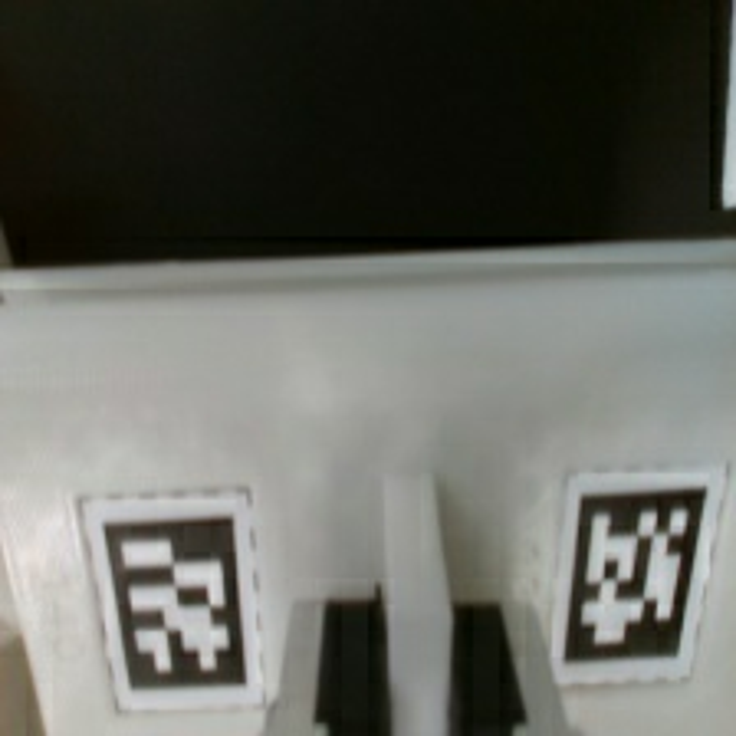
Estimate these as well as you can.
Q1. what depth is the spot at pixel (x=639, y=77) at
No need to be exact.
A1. approximately 118 millimetres

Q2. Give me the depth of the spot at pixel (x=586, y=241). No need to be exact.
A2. approximately 127 millimetres

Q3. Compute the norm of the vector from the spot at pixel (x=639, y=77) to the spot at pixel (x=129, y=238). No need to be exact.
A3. approximately 122 millimetres

